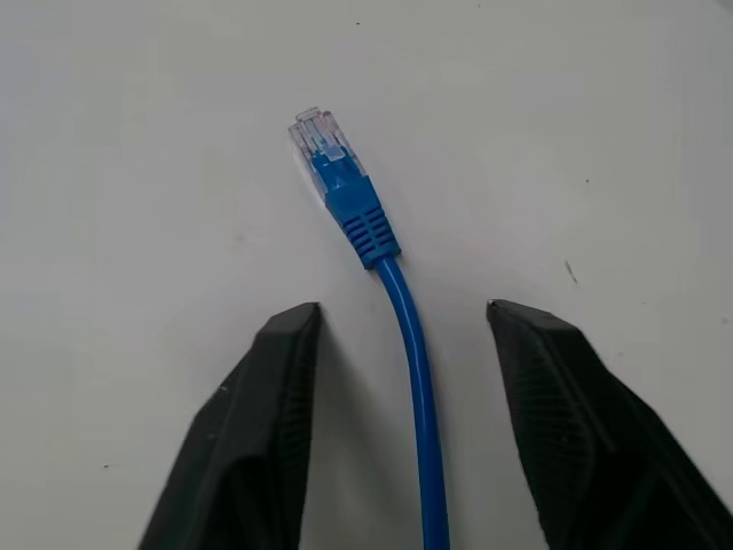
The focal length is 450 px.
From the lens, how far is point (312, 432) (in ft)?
0.315

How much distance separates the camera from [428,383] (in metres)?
0.099

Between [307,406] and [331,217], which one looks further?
[331,217]

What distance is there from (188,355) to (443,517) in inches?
2.47

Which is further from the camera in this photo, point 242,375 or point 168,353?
point 168,353

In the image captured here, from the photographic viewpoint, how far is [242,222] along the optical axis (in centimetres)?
11.1

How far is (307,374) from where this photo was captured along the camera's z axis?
0.292ft

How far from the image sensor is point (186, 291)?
105mm

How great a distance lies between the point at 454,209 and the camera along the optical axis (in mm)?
115

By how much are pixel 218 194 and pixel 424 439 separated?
7.5 centimetres

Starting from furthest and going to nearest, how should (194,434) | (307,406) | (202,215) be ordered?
(202,215) → (307,406) → (194,434)

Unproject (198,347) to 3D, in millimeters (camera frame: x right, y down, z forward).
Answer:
(-36, 16, 100)

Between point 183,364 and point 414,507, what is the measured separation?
0.190 ft

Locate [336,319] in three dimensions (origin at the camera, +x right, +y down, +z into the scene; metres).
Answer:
(-0.006, 0.010, 0.105)

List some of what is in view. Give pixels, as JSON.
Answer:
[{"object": "blue ethernet cable", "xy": [420, 379]}]

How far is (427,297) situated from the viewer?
0.358 ft

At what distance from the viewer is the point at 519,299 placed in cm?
11.1

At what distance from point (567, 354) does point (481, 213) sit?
0.053m
